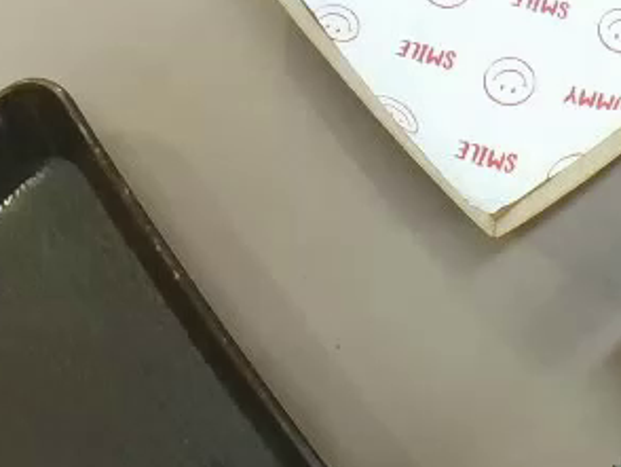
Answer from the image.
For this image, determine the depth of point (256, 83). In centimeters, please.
27.3cm
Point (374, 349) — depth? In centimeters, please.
24.4cm
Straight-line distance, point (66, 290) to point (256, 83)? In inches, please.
4.0in
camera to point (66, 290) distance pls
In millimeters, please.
272mm
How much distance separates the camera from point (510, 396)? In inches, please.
9.1in
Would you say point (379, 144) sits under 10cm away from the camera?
No
